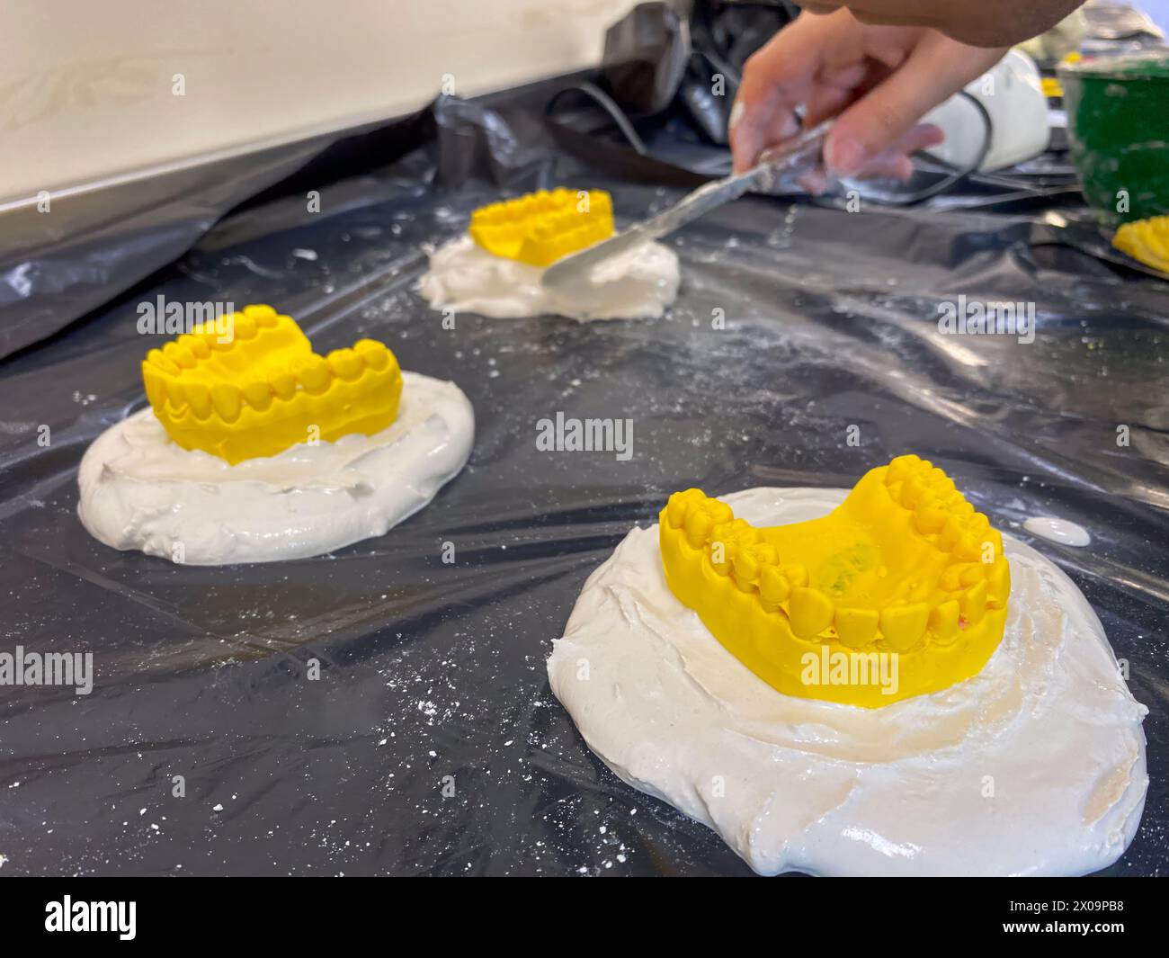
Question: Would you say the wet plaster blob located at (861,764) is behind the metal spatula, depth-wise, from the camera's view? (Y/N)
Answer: N

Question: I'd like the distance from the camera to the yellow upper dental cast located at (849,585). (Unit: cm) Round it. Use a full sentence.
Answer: The yellow upper dental cast located at (849,585) appears at a camera distance of 27 centimeters.

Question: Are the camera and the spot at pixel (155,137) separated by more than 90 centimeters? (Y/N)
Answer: N

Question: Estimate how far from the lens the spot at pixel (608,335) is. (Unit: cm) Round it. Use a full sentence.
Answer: The spot at pixel (608,335) lies at roughly 41 centimeters from the camera.

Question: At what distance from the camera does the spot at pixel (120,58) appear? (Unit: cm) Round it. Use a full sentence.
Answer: The spot at pixel (120,58) sits 41 centimeters from the camera.

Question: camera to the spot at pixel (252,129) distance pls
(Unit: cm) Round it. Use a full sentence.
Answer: The spot at pixel (252,129) lies at roughly 46 centimeters from the camera.

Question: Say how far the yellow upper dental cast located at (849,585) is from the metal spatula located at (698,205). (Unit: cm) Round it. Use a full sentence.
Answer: The estimated distance from the metal spatula located at (698,205) to the yellow upper dental cast located at (849,585) is 17 centimeters.

